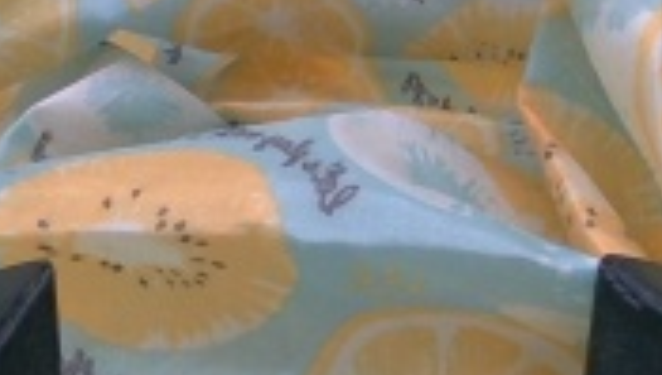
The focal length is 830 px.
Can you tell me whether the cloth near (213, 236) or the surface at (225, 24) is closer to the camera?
The closer one is the cloth near (213, 236).
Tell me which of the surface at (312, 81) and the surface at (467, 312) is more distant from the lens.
The surface at (312, 81).
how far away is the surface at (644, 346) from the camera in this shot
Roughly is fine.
Roughly 9 centimeters.
